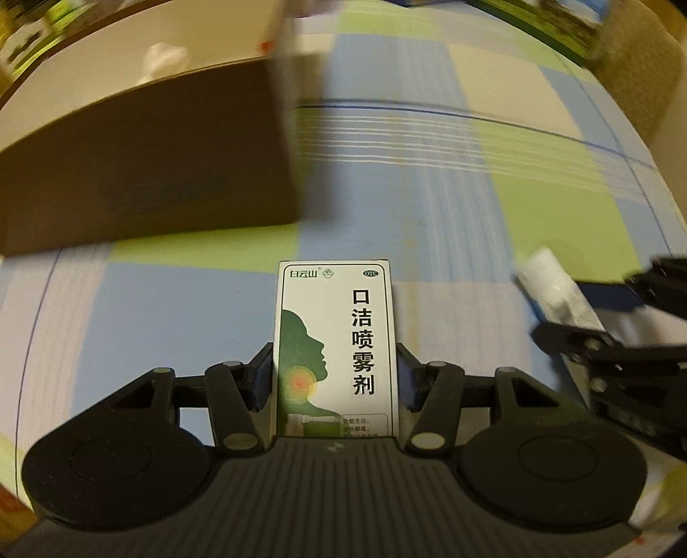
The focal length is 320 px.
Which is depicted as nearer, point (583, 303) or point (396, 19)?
point (583, 303)

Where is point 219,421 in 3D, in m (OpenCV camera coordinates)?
(-0.027, 0.035, 0.066)

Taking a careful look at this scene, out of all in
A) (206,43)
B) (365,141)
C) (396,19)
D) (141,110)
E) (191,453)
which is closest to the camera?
(191,453)

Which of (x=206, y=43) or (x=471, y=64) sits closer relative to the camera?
(x=206, y=43)

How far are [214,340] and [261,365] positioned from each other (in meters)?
0.07

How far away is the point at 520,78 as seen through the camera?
0.29 m

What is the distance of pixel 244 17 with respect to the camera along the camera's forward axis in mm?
242

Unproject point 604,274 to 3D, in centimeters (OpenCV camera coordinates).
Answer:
(20.1, 0.2, 17.8)

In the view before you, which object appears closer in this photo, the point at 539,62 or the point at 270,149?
the point at 270,149

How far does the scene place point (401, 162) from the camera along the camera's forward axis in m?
0.22

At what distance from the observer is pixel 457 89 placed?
0.27m

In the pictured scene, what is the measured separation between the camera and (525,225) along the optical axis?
0.648 feet

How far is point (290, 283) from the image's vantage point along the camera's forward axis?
13.3cm

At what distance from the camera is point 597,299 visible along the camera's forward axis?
16.8 centimetres

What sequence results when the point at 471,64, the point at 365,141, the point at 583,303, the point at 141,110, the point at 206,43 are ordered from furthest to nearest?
the point at 471,64 > the point at 206,43 > the point at 365,141 > the point at 583,303 > the point at 141,110

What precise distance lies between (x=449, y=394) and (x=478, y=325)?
0.10 meters

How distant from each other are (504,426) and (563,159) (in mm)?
280

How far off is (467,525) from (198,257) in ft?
0.64

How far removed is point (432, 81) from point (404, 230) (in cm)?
19.0

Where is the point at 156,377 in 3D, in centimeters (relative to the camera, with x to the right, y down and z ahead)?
(-5.2, 3.1, 7.8)

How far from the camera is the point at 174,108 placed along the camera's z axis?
110mm

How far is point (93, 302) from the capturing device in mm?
176

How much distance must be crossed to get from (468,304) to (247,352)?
127mm
